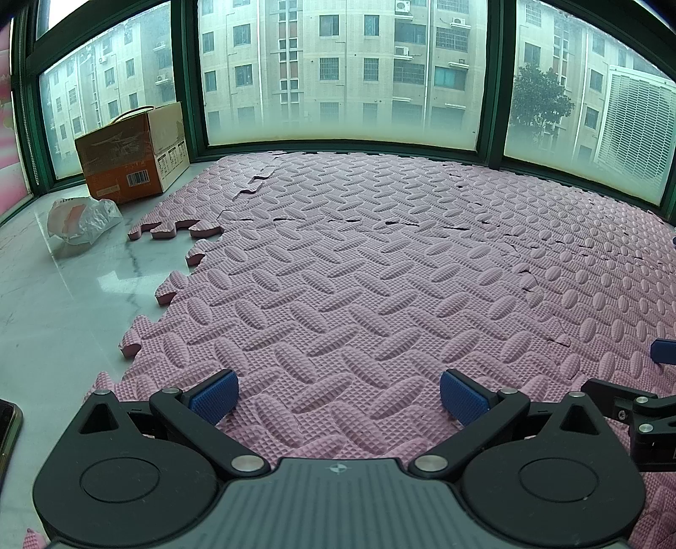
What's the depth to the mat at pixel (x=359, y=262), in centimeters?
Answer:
approximately 24.9 centimeters
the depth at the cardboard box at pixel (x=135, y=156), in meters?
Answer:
approximately 0.382 meters
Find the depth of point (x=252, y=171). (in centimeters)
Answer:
approximately 44.4 centimeters
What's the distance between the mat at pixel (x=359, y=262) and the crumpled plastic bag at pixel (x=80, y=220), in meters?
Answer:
approximately 0.362 meters
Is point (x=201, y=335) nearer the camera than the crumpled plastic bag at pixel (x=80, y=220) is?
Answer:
yes
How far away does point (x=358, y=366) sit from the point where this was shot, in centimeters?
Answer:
approximately 16.8 centimeters
